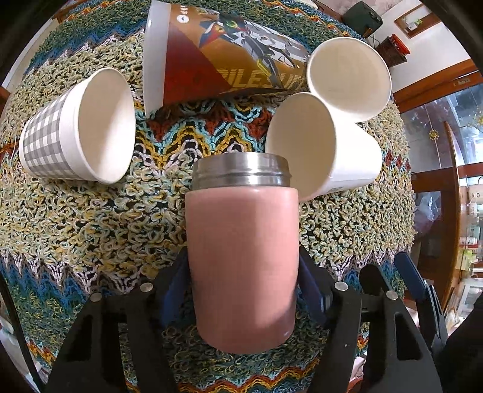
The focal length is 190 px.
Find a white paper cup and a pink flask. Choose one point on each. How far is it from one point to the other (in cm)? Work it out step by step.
White paper cup: at (101, 146), depth: about 8.5 cm
Pink flask: at (242, 203), depth: about 7.5 cm
Offset across the image: about 9.2 cm
Depth offset = 8.5 - 7.5 = 1.0 cm
Distance = sqrt(offset across the image^2 + depth offset^2) = sqrt(9.2^2 + 1.0^2) = 9.3 cm
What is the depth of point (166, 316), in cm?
6.4
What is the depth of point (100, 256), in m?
0.108
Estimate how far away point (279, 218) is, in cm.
8.1
